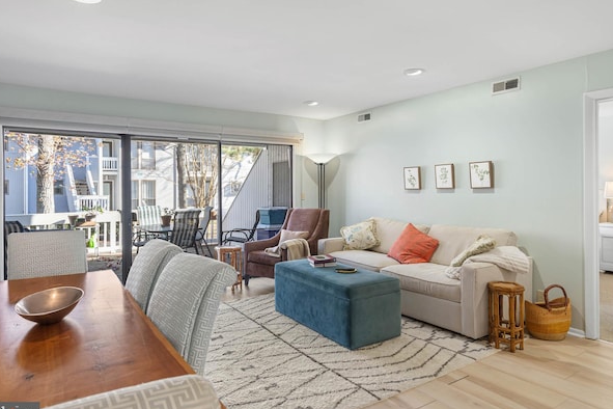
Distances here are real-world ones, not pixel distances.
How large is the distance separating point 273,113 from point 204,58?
2.45 meters

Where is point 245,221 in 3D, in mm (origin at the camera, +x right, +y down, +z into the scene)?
(-950, 264, 5957)

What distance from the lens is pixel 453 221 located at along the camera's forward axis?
4.40 meters

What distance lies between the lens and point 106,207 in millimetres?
4777

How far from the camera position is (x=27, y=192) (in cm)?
432

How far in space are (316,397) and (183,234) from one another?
3.39m

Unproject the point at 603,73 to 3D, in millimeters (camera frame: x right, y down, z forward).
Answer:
(2475, -1096, 3255)

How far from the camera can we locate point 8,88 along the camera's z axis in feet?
13.0

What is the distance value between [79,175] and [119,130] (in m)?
0.77

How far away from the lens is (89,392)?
94 centimetres

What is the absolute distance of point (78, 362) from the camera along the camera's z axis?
3.65ft

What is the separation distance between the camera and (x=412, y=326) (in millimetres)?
3596

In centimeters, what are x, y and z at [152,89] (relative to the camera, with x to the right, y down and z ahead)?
(-173, -129, 430)

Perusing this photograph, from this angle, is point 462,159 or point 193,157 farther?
point 193,157

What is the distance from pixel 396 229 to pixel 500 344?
1871 mm

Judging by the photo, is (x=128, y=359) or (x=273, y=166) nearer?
(x=128, y=359)

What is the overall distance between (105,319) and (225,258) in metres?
3.91

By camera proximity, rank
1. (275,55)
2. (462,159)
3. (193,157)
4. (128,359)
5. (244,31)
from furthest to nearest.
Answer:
(193,157) → (462,159) → (275,55) → (244,31) → (128,359)

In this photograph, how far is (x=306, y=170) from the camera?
618 cm

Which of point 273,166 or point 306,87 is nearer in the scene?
point 306,87

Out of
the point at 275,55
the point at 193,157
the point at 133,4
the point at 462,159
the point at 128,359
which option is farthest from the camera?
the point at 193,157

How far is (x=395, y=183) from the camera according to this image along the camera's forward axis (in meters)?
5.10

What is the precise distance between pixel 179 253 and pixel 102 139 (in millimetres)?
3649
